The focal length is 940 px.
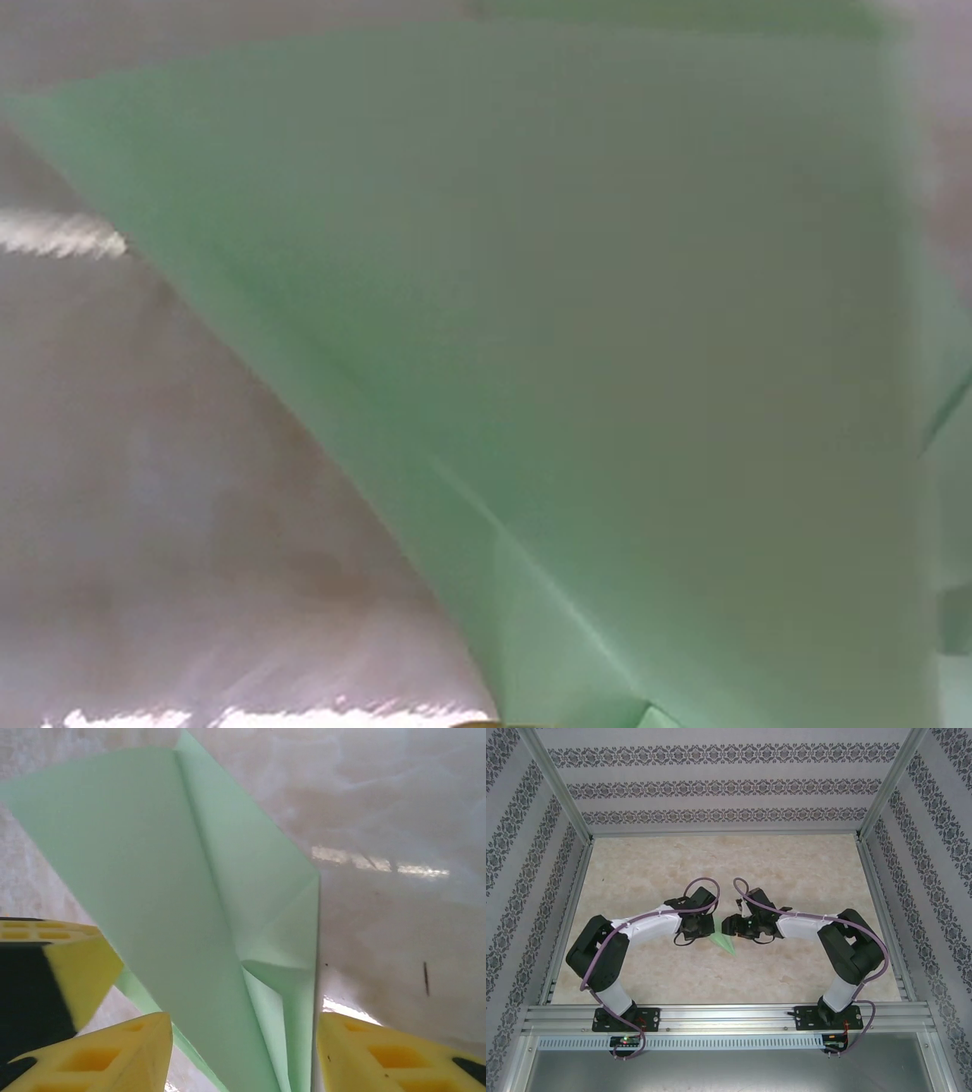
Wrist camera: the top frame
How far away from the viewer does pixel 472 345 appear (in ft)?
0.385

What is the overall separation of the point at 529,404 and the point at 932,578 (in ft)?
0.225

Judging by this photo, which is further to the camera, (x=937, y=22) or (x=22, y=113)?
(x=937, y=22)

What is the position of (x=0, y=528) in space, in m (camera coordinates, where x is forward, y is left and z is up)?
(0.107, 0.056, -0.019)

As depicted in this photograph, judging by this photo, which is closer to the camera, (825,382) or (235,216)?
(235,216)

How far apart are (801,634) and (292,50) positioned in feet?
0.339

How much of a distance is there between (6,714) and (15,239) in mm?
56

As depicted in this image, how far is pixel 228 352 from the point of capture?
0.110 metres

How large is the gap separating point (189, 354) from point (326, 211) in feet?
0.075

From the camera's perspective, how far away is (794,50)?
0.121m

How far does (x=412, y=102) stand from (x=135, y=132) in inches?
1.21

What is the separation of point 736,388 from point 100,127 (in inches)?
3.30

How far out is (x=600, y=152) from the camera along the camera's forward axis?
0.385ft

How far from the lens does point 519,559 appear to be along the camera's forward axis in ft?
0.405

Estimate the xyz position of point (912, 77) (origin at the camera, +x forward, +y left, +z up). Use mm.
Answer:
(124, -56, 37)

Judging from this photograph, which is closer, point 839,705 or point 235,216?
point 235,216

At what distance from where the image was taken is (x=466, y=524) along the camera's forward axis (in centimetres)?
12.1

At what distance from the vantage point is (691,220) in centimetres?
12.2

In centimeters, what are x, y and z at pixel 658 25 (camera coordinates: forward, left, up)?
(11.6, -2.1, 4.1)

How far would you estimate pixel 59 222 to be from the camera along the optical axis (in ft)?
0.341

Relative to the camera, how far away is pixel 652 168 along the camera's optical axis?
0.392ft
